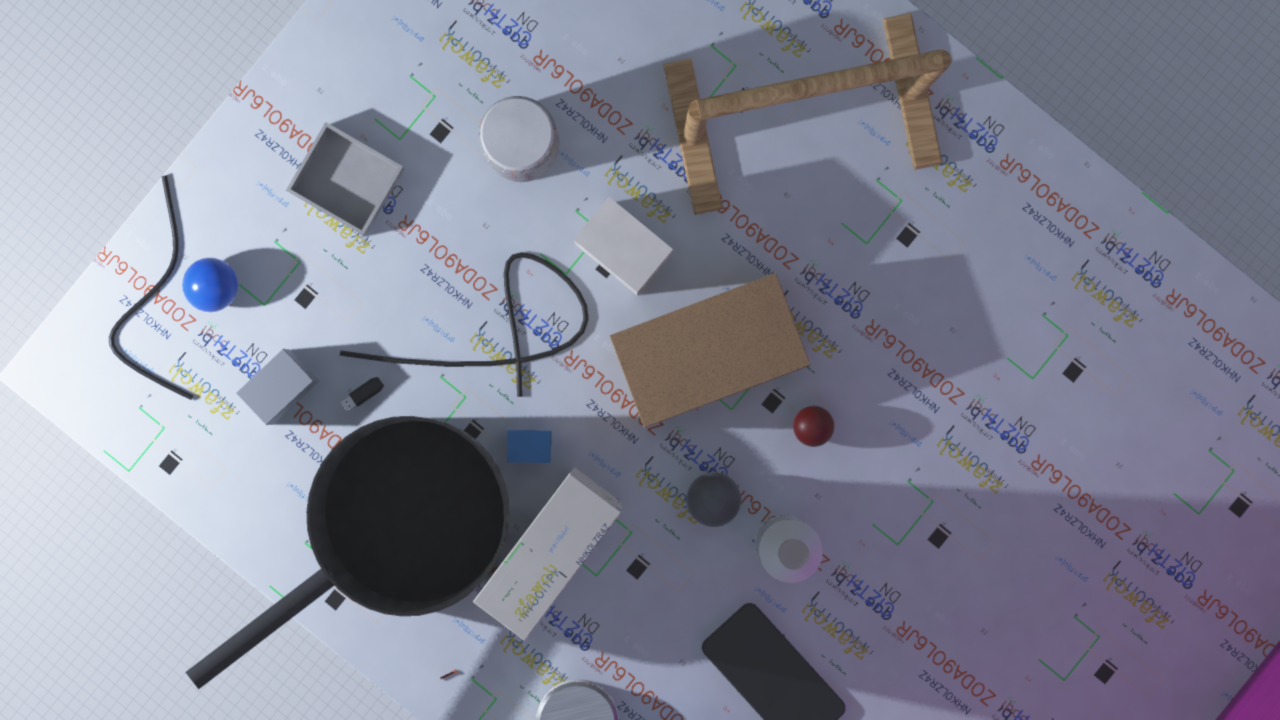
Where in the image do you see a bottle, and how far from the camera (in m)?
(788, 548), 2.597 m

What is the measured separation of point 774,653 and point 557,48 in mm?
667

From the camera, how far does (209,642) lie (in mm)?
3495

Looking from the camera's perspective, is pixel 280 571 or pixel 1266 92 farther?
pixel 1266 92

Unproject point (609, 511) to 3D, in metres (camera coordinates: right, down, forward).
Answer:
(-0.029, 0.145, 2.544)

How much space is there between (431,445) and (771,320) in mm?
378

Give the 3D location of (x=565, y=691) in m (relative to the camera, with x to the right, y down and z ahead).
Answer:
(-0.076, 0.340, 2.723)

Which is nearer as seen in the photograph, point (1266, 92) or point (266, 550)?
point (266, 550)

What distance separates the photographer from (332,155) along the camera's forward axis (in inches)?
108.77

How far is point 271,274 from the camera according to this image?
108.82 inches

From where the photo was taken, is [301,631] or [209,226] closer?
[209,226]

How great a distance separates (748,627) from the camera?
2.751 meters

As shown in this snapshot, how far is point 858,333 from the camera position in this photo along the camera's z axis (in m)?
2.764

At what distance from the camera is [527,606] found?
254.3 cm

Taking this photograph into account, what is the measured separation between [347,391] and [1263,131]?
4.563 feet

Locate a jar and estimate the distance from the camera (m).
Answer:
(519,138), 2.642 m

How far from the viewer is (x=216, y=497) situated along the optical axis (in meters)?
2.761

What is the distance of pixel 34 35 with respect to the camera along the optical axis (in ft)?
11.501

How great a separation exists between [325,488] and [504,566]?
0.280 metres
